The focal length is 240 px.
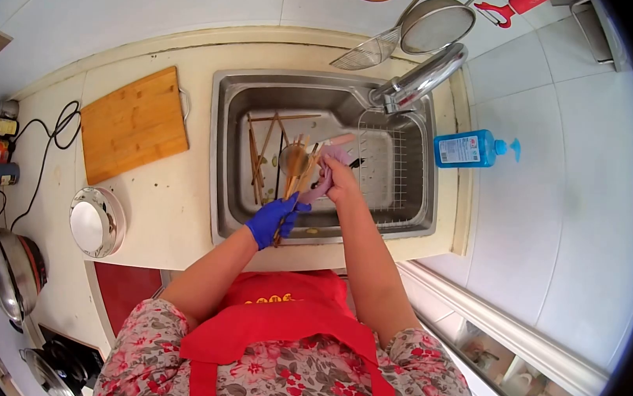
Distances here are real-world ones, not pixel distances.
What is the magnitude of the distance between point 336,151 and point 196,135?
32.9cm

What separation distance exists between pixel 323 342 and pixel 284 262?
357 millimetres

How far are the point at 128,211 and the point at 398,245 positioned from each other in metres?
0.734

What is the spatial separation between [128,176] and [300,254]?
0.486 m

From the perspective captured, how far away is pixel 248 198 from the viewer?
2.354 ft

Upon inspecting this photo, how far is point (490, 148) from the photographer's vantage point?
478mm

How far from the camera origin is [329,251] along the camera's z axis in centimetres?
59.7

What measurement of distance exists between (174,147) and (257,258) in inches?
13.54

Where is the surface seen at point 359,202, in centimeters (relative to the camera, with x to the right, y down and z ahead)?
(8.4, 0.8, 46.4)

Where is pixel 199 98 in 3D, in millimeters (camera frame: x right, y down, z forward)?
(-275, -239, 494)

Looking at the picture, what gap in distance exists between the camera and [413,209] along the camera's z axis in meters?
0.694

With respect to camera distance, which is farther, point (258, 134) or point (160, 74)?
point (258, 134)

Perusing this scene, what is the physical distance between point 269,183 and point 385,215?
1.201 feet

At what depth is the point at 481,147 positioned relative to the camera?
0.488m

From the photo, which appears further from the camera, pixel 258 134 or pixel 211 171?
pixel 258 134

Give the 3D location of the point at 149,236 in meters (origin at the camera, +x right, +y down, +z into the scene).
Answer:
(-0.407, 0.097, 0.486)

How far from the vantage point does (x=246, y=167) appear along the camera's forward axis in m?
0.715

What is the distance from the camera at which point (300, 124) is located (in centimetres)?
75.4

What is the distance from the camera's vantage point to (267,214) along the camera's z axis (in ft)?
1.505

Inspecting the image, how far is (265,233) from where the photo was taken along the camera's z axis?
442 mm
